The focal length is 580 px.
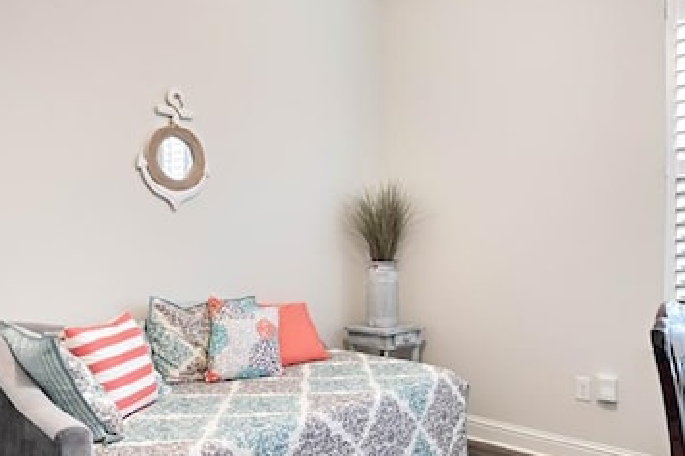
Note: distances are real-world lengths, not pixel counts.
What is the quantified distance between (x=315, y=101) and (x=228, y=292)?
4.28 ft

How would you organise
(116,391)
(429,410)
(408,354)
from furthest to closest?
(408,354)
(429,410)
(116,391)

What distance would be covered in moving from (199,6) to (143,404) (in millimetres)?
1985

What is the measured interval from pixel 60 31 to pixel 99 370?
1.42 meters

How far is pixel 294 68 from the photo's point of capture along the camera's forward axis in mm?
3510

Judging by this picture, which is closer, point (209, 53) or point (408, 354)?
point (209, 53)

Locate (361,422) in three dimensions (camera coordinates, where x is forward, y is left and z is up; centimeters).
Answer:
(226, -8, -78)

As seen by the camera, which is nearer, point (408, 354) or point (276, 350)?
point (276, 350)

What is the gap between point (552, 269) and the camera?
3092mm

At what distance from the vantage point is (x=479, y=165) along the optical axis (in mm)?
3439

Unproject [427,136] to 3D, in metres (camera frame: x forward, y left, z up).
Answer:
(3.73, -0.55, 0.57)

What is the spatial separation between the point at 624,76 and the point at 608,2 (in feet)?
1.29

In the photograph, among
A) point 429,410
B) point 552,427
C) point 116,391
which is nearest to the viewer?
point 116,391

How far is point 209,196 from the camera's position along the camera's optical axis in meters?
3.04

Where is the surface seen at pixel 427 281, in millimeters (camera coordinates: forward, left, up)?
(3665, -550, -349)

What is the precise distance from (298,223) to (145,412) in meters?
1.59

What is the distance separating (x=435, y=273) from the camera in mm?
3625

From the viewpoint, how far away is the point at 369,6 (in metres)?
3.99

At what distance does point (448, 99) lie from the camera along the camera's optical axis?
3.62m

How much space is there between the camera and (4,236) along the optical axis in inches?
91.2

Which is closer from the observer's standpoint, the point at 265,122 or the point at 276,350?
the point at 276,350

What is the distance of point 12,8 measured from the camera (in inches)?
94.4

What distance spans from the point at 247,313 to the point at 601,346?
1809mm
